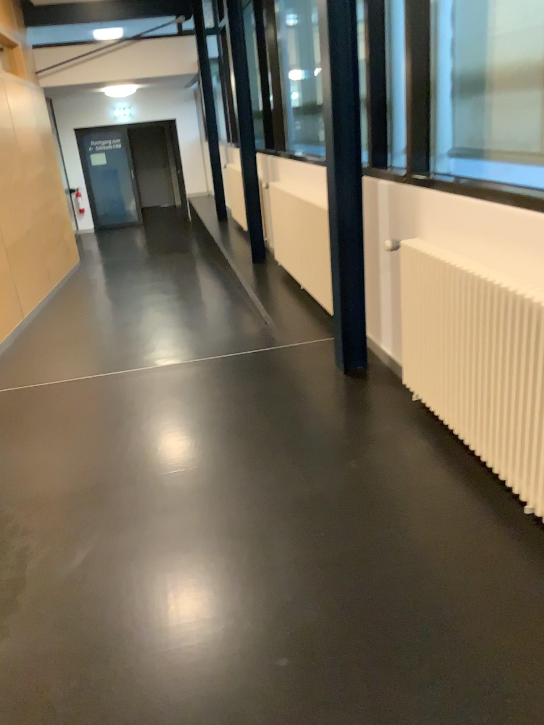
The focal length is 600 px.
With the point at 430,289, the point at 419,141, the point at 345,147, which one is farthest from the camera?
the point at 345,147

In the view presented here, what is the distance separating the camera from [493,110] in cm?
253

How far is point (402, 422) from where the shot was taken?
2.88 m

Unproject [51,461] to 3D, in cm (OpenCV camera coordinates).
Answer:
(-104, 51, 284)

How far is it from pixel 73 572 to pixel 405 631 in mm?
1144

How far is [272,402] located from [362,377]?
1.85ft

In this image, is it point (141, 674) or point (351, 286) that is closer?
point (141, 674)

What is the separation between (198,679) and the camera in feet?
5.47

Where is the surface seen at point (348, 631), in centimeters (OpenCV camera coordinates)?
(23, 82, 176)

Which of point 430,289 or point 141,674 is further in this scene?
point 430,289

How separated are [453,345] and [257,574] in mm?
1234

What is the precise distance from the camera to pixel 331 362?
366 cm

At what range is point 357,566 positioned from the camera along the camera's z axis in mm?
2008

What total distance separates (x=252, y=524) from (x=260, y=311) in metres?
2.52

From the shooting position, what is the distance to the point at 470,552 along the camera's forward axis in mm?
2016

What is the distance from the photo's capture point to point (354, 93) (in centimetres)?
313

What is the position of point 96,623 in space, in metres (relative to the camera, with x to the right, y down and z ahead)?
(-0.55, 0.84, 1.88)

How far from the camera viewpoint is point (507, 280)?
206 cm

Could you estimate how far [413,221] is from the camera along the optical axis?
2.96 meters

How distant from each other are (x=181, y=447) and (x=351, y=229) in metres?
1.49

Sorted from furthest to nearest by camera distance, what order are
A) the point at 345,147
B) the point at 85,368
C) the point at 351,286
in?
the point at 85,368 > the point at 351,286 > the point at 345,147

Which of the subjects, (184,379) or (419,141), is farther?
(184,379)

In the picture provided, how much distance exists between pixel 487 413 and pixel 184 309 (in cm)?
307
